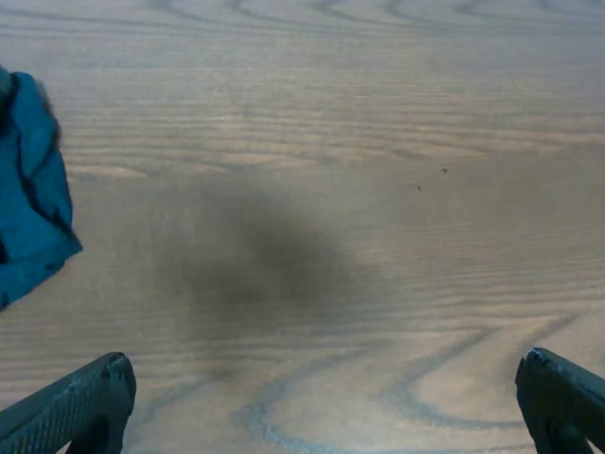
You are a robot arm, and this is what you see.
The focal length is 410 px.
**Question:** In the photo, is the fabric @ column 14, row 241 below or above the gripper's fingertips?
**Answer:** The fabric @ column 14, row 241 appears above the gripper's fingertips in the photo.

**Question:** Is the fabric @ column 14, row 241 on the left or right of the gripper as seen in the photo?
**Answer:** In this image, the fabric @ column 14, row 241 sits on the gripper's left.

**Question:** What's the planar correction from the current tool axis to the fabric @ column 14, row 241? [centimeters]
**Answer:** The in-plane displacement from the gripper axis to the fabric @ column 14, row 241 amounts to 23.3 cm left and 7.0 cm down.

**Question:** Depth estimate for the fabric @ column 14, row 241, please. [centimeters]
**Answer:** Along the camera's viewing axis, the fabric @ column 14, row 241 is 30.2 cm out.

